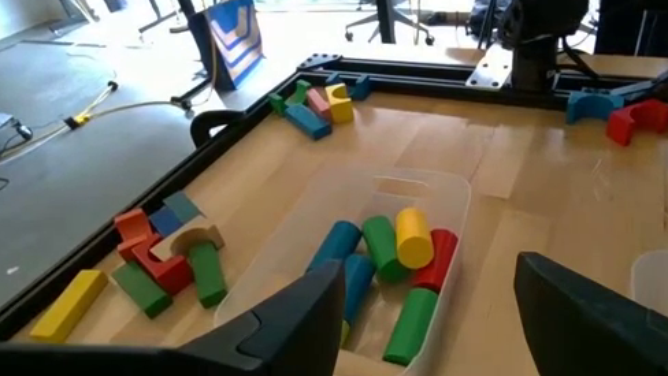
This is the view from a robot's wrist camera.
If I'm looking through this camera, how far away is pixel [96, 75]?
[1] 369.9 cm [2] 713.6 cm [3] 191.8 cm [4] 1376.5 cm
1
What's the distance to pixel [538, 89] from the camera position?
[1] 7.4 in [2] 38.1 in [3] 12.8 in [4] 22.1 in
4
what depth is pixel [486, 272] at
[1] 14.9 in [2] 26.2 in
1
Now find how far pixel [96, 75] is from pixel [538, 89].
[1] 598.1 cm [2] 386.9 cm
2
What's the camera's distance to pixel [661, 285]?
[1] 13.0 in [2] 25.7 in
1
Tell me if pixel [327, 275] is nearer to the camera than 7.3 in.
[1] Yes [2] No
1
